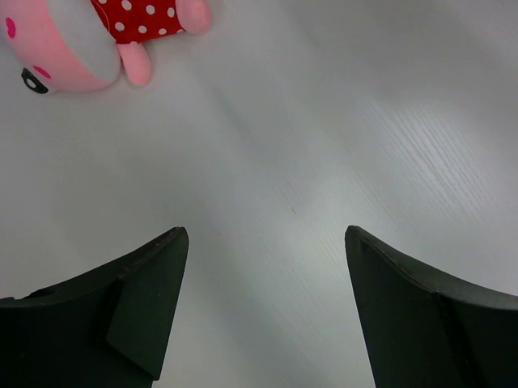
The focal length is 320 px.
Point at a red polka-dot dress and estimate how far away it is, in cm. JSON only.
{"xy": [132, 20], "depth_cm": 28.3}
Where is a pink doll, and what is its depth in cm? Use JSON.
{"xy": [70, 44], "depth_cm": 26.5}
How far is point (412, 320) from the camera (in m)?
0.080
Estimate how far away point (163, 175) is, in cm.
34.6
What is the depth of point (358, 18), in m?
0.319
